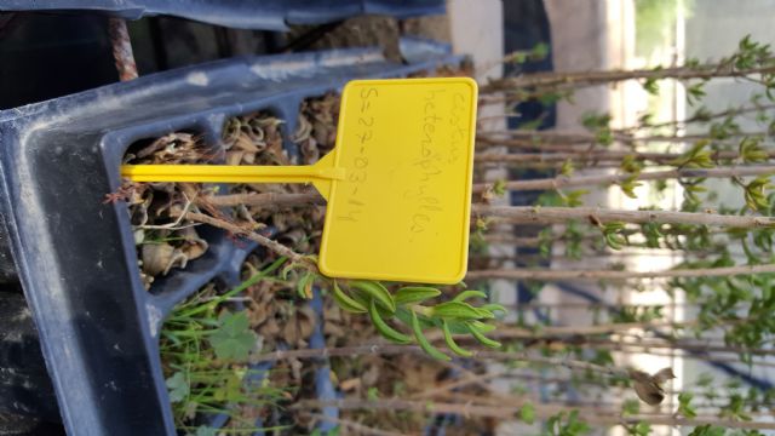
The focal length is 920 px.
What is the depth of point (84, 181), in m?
0.288
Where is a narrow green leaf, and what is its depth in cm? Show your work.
Position in the image: (457, 310)
Edges: (432, 308), (483, 315)
Span in pixels = √((483 - 432)² + (315 - 308)²) = 51 px
Physical span ≈ 1.5 cm
Depth = focal length × physical span / span in pixels = 920 × 1.5 / 51 = 27.1 cm
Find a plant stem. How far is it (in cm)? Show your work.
Position in the image: (419, 351)
Edges: (259, 355), (626, 373)
Span in pixels = √((626 - 259)² + (373 - 355)²) = 367 px
Physical span ≈ 15.6 cm
Depth = focal length × physical span / span in pixels = 920 × 15.6 / 367 = 39.1 cm
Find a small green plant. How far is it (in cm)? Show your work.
Position in the image: (419, 314)
Edges: (332, 293), (493, 328)
Span in pixels = √((493 - 332)² + (328 - 293)²) = 165 px
Physical span ≈ 5.0 cm
Depth = focal length × physical span / span in pixels = 920 × 5.0 / 165 = 27.9 cm
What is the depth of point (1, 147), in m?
0.289
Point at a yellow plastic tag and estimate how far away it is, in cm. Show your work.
Position in the image: (383, 179)
Edges: (124, 175), (470, 175)
Span in pixels = 470 - 124 = 346 px
Physical span ≈ 10.7 cm
Depth = focal length × physical span / span in pixels = 920 × 10.7 / 346 = 28.5 cm
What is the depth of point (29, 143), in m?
0.294
